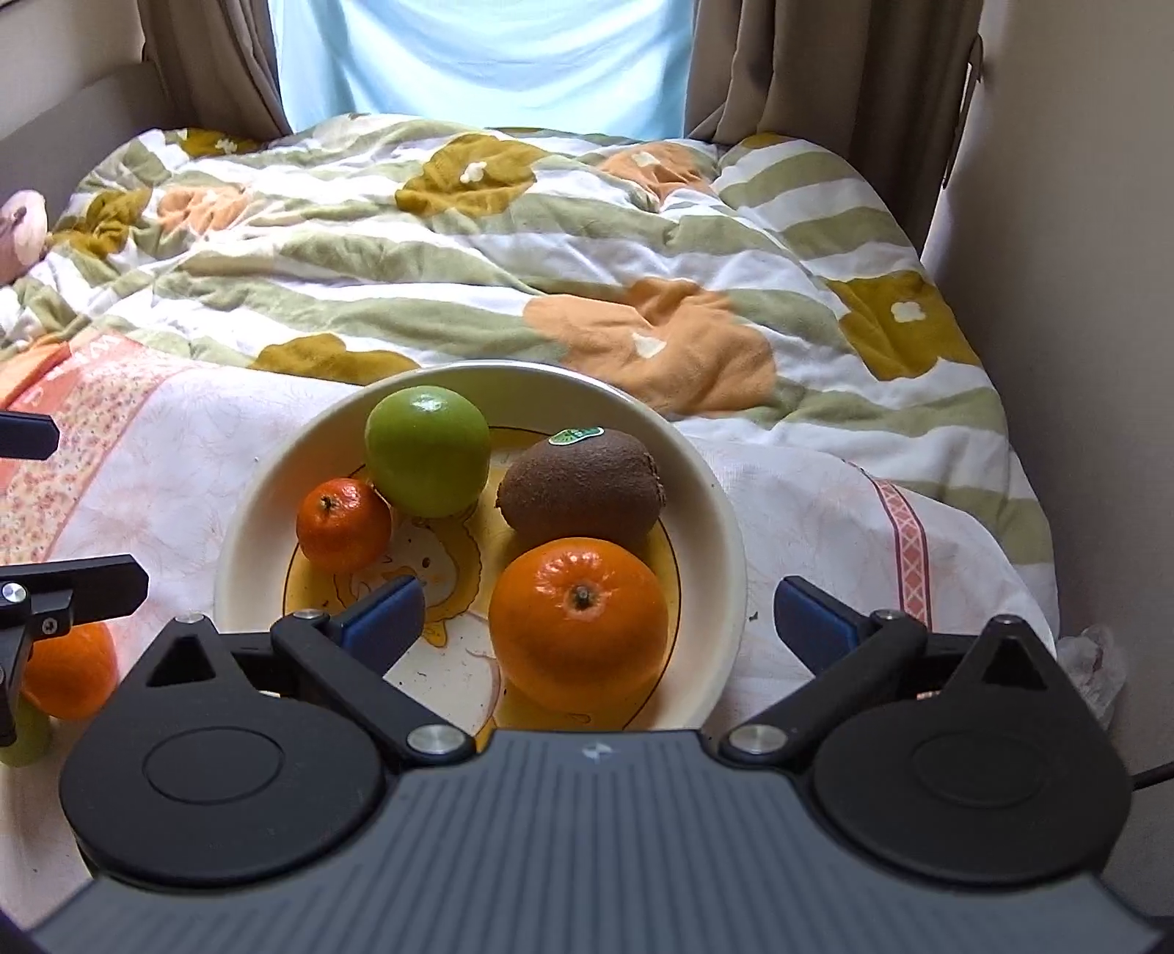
Prompt: How much jaw opening does the large orange seen at (x=577, y=610) require? A rough figure will do.
Response: 6 centimetres.

Prompt: Which is the more distant of the green apple seen at (x=425, y=439) and the large orange seen at (x=577, y=610)?
Response: The green apple.

